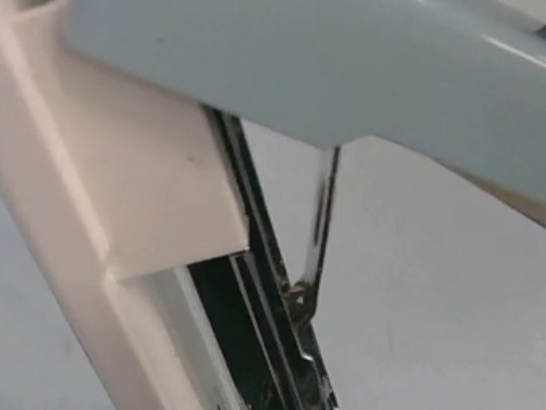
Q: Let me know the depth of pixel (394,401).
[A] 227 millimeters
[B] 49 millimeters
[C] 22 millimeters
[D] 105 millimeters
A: [A]
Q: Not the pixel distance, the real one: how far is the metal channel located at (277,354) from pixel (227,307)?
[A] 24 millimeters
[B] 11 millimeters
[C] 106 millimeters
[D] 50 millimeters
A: [B]
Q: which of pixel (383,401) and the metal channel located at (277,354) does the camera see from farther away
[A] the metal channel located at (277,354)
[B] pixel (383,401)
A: [B]
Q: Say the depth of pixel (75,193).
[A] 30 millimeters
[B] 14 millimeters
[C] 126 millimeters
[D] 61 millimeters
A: [D]
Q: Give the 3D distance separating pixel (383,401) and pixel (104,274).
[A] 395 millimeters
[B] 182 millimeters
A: [B]
